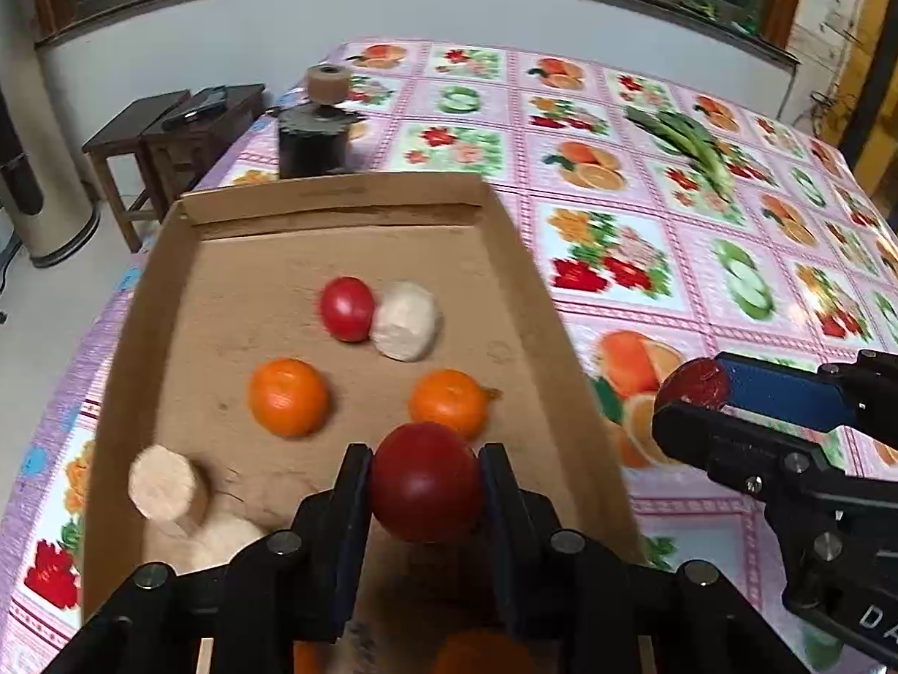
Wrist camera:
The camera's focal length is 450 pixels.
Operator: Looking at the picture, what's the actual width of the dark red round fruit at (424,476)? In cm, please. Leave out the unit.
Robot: 2.7
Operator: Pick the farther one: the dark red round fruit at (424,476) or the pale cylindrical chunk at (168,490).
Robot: pale cylindrical chunk
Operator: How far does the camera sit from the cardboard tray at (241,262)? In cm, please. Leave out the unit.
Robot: 26.4
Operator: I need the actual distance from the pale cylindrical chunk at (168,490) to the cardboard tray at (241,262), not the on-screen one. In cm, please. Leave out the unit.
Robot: 15.6
